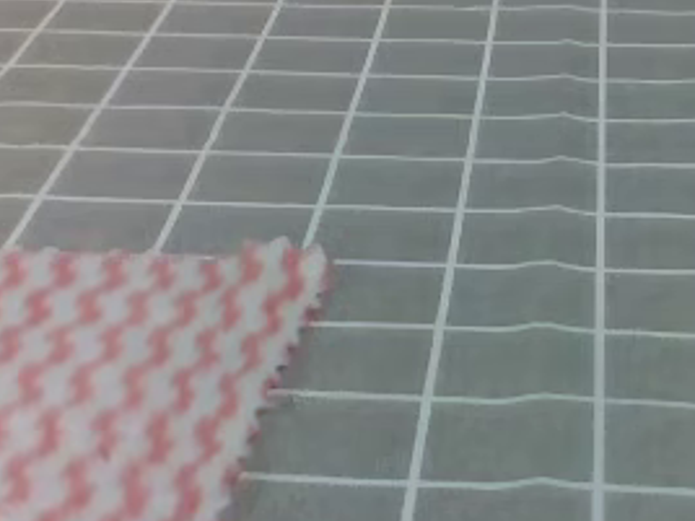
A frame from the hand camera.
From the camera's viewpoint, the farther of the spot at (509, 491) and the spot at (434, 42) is the spot at (434, 42).
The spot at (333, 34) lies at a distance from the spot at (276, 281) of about 217 mm.
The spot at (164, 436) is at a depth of 418 mm.
